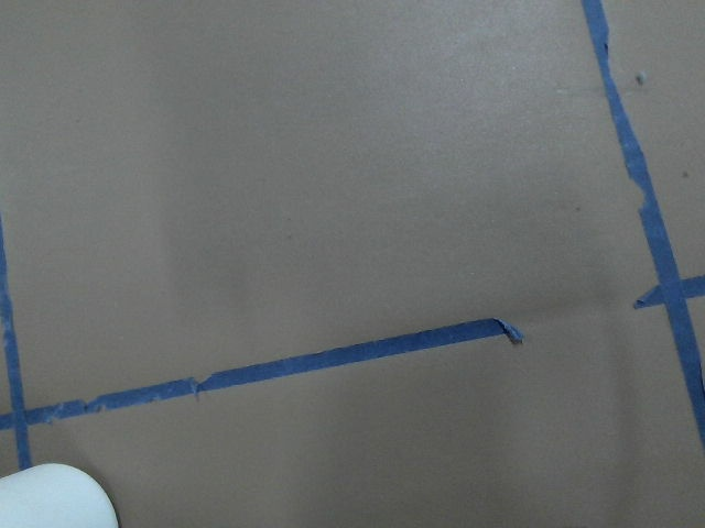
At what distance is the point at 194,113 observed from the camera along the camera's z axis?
0.324m

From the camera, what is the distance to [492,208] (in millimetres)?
282

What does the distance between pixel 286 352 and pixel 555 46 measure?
0.756 ft

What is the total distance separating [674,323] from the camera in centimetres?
25.9

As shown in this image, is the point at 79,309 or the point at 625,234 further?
the point at 79,309

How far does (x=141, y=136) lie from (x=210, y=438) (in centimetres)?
19.6

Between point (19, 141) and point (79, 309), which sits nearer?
point (79, 309)

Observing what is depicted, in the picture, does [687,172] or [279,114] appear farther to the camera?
[279,114]

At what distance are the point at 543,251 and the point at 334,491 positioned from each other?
17.6 centimetres

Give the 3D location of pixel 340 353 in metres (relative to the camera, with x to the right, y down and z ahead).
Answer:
(-0.007, 0.052, 0.292)

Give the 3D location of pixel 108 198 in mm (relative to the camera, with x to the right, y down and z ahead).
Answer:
(-160, -42, 331)

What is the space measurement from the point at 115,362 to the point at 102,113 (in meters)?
0.164

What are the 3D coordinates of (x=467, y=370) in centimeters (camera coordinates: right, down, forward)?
(6.2, 5.9, 27.7)

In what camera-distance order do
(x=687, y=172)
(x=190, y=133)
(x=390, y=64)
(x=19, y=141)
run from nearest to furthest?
1. (x=687, y=172)
2. (x=390, y=64)
3. (x=190, y=133)
4. (x=19, y=141)

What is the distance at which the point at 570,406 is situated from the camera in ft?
0.871

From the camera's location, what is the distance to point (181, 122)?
1.068ft

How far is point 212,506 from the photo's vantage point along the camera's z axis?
299mm

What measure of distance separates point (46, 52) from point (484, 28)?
0.294m

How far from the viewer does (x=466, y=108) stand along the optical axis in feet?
0.950

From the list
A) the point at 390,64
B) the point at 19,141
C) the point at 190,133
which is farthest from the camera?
the point at 19,141

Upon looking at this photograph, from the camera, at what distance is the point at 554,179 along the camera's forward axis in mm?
277

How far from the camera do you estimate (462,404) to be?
0.276 m

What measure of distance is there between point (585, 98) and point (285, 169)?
0.173 meters
